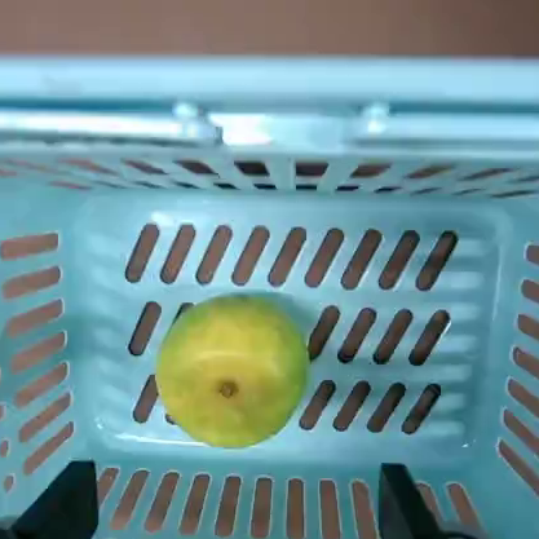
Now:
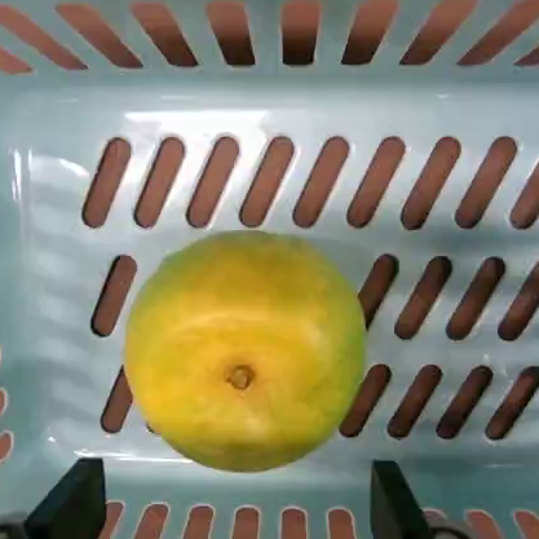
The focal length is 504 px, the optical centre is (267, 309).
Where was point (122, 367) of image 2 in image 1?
[150, 377]
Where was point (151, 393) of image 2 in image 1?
[172, 399]
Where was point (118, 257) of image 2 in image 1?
[148, 303]
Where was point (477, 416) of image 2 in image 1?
[395, 417]
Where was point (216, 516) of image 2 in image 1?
[212, 481]
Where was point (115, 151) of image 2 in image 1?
[148, 233]
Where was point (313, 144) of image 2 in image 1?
[282, 232]
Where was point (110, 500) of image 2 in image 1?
[139, 469]
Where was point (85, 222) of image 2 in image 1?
[127, 279]
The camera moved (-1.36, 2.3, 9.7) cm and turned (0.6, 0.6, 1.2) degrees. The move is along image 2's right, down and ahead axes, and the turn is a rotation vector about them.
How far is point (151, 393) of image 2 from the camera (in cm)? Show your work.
Match in image 1: (172, 399)
Lens distortion: small
With the camera's turn undone = (172, 399) rotated by (-0.6, -0.6, -1.2) degrees = (168, 407)
Parallax in x = 168 - 151 = 17 px
Pixels from centre = 168 - 267 = -99 px
Depth = (focal length × move right - pixels from centre × move ahead) / parallax = (504 × (-1.36) - (-99) × 9.7) / 17 = (-685.44 - (-960.3)) / 17 = 274.86 / 17 = 16.2 cm
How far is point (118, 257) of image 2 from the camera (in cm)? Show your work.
Match in image 1: (148, 303)
Lens distortion: small
With the camera's turn undone = (148, 303) rotated by (-0.6, -0.6, -1.2) degrees = (142, 311)
Parallax in y = 311 - 257 = 54 px
Pixels from centre = 311 - 309 = 2 px
Depth = (focal length × move down - pixels from centre × move ahead) / parallax = (504 × 2.3 - 2 × 9.7) / 54 = (1159.2 - 19.4) / 54 = 1139.8 / 54 = 21.1 cm
